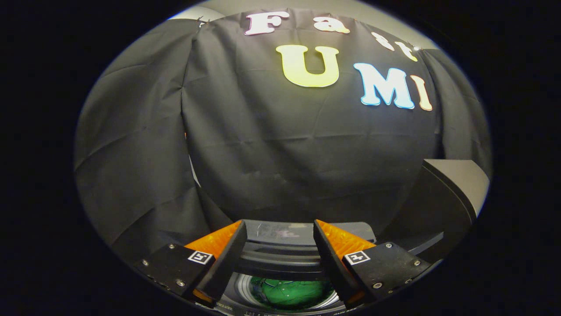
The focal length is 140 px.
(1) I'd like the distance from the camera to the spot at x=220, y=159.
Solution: Roughly 618 millimetres.
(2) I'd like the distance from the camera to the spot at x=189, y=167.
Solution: Roughly 550 millimetres.
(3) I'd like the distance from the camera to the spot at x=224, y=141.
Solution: Roughly 606 millimetres.
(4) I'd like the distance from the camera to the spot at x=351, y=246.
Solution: Roughly 86 millimetres.
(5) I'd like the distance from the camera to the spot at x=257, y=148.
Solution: Roughly 651 millimetres.
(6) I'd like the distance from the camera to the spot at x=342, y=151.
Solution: Roughly 671 millimetres.
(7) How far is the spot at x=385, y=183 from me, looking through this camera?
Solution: Roughly 708 millimetres.
